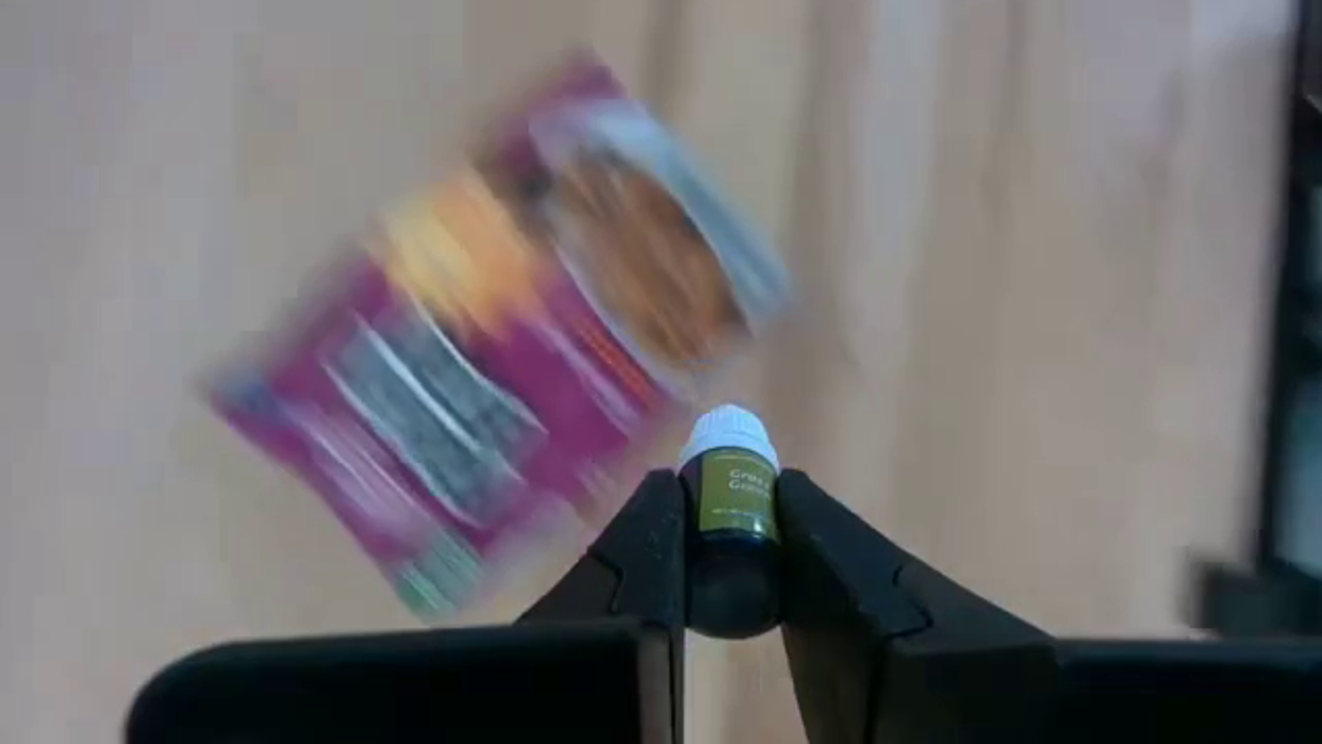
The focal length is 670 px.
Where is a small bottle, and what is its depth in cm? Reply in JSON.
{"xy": [728, 455], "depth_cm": 10.4}
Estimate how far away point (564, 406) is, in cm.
15.4
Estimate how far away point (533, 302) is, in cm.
15.2
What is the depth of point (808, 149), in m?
0.21
